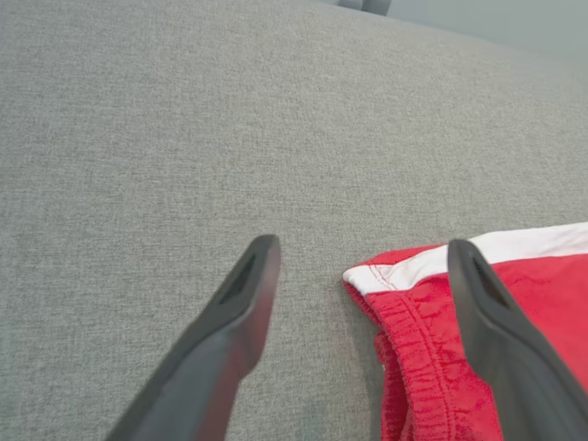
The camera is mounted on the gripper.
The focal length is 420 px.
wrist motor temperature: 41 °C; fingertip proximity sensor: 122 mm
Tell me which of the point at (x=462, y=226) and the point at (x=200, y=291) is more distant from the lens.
Probably the point at (x=462, y=226).
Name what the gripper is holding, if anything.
Nothing is held between the fingers.
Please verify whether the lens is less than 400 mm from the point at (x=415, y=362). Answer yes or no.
Yes
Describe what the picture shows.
A red fabric item with a white trim lies on a grey textured surface, with two dark gripper fingers in the foreground.
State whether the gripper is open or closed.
The gripper is open.
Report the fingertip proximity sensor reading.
122 mm
